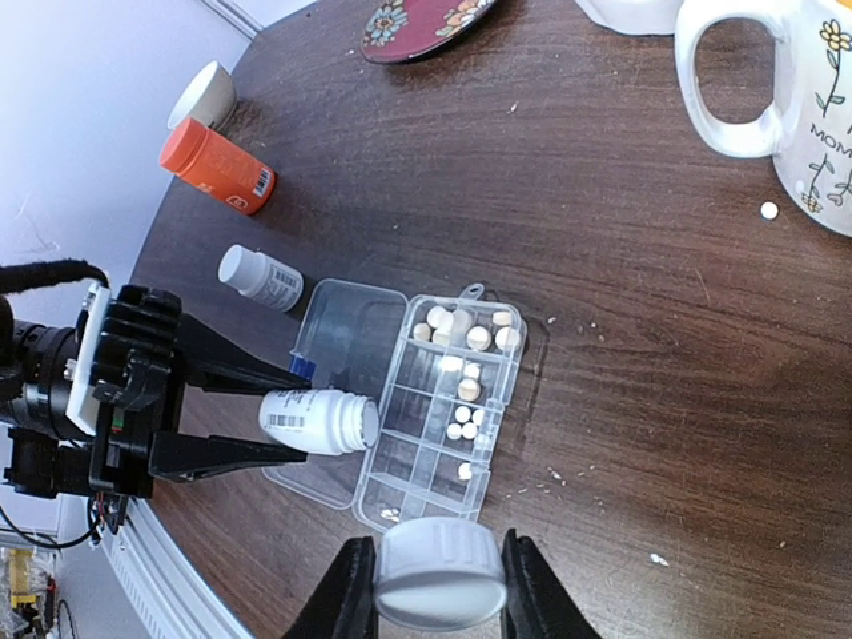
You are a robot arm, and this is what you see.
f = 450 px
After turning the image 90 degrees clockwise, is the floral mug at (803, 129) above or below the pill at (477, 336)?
below
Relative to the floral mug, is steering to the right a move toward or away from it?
toward
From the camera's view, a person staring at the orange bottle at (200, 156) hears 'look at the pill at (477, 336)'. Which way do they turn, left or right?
right
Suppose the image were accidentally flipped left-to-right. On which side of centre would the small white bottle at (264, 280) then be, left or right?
right
